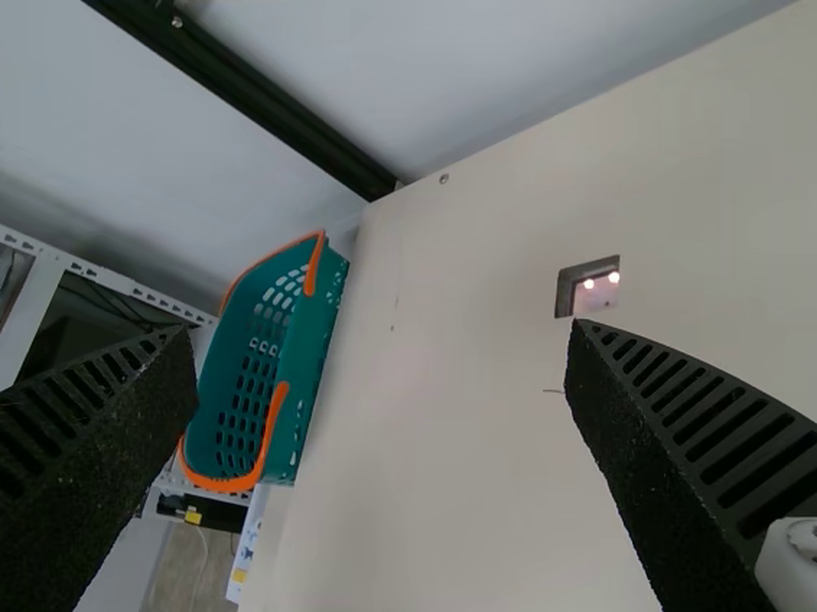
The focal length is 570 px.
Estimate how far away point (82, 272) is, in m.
1.181
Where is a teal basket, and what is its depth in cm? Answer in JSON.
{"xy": [244, 436], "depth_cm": 92.5}
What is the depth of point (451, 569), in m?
0.498
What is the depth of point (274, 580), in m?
0.674
